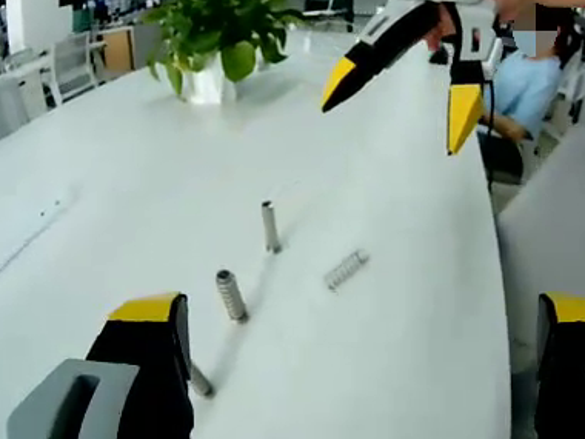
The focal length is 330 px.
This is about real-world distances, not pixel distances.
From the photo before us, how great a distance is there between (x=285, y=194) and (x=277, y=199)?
0.49 inches

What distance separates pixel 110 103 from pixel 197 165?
51.3 centimetres

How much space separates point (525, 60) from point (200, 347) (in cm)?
121.9

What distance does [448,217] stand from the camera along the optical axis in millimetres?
355

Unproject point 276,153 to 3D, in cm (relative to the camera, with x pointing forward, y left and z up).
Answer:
(50.0, 2.6, 10.1)

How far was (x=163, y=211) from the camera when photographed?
15.64 inches

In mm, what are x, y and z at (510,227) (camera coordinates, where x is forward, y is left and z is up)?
(318, -247, -18)

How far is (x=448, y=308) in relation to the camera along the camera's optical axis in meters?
0.26

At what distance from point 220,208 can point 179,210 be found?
0.06 metres

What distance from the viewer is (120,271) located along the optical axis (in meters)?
0.32

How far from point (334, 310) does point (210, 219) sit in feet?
0.61

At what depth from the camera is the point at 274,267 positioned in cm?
32.1

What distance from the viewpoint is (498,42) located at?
0.17 m

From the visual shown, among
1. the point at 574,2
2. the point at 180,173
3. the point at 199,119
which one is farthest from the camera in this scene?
the point at 199,119

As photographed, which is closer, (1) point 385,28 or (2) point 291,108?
(1) point 385,28

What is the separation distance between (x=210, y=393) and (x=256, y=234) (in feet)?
0.60

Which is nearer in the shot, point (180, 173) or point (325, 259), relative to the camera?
point (325, 259)

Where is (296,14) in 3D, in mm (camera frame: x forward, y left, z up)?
(604, 8, 433)

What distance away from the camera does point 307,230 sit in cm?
35.9

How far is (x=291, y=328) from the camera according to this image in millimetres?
266

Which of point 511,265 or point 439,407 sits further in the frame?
point 511,265

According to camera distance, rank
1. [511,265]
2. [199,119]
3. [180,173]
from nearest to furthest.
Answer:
1. [511,265]
2. [180,173]
3. [199,119]

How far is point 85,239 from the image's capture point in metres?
0.36
